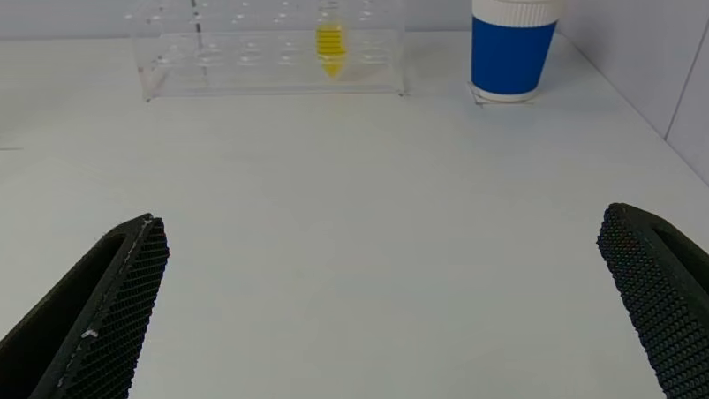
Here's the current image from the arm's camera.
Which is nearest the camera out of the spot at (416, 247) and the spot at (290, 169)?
The spot at (416, 247).
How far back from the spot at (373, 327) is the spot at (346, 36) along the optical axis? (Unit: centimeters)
About 24.0 centimeters.
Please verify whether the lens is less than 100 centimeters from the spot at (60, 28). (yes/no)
Yes.
